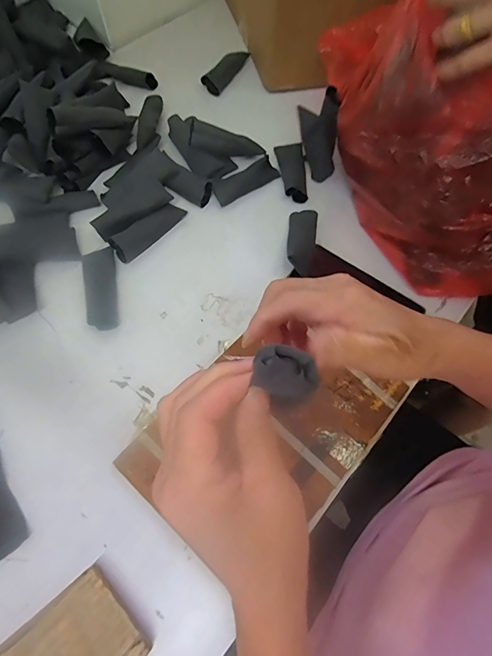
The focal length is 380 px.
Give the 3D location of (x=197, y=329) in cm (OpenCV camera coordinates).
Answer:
(-5.7, 0.2, 45.3)

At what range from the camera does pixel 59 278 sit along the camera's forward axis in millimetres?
464

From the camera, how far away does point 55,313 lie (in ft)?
1.47

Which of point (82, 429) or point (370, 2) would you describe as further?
point (370, 2)

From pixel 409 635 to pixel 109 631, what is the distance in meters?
0.23

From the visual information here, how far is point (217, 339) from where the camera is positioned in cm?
44.6

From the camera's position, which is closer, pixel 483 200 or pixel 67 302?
pixel 483 200

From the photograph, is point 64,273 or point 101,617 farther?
point 64,273

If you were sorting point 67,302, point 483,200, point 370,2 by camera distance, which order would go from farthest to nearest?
point 370,2
point 67,302
point 483,200

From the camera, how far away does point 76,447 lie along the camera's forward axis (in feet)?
1.28

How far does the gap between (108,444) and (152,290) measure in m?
0.18

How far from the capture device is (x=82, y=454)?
15.35 inches

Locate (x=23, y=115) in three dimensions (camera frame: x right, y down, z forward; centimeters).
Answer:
(-29.1, -27.8, 49.8)

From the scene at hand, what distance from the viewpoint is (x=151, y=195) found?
488mm

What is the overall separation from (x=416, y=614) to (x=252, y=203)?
1.527 ft

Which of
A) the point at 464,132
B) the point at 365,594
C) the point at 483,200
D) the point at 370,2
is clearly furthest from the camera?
the point at 370,2

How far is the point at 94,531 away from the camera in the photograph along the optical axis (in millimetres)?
365

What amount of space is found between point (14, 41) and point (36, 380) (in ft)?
1.64

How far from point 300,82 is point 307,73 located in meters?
0.02

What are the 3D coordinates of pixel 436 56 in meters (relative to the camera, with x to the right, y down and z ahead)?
(0.163, -0.232, 0.327)

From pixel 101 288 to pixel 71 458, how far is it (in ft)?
0.64

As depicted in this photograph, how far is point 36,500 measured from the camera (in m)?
0.37

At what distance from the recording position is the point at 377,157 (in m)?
0.42
